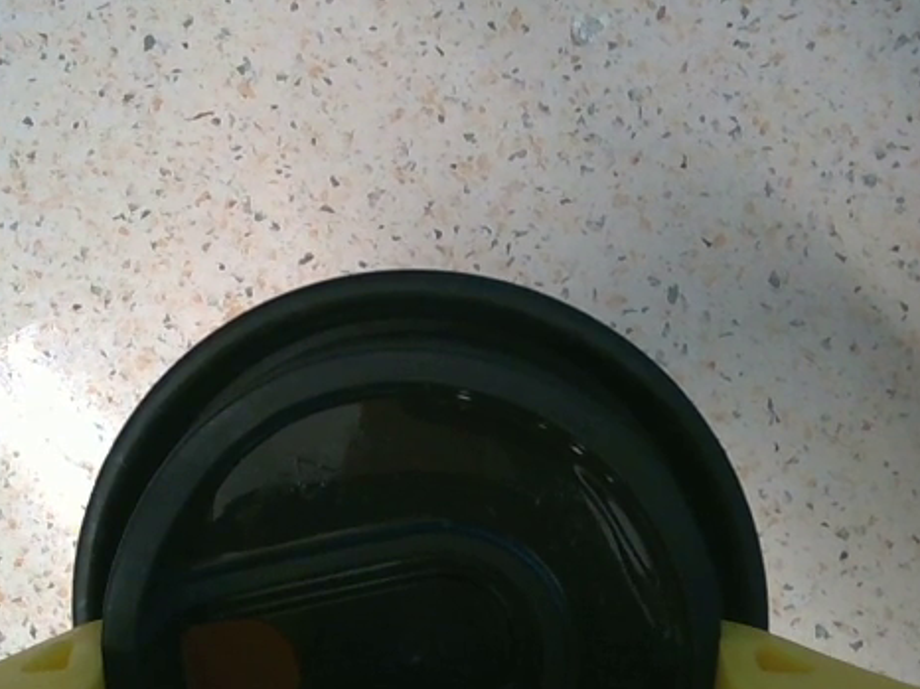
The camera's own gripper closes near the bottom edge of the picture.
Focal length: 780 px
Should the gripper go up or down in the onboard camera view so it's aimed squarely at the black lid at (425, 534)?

Up, in the camera frame.

